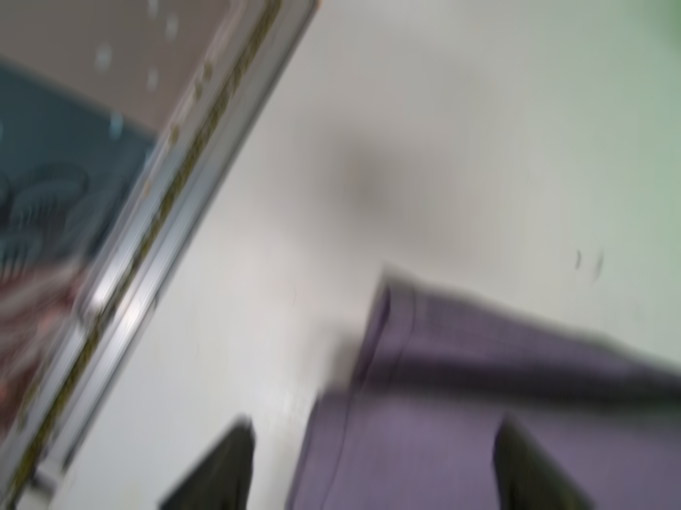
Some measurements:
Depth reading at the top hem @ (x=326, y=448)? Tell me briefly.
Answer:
I'd say 14.0cm.
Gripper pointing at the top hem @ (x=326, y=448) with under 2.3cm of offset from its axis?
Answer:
nope
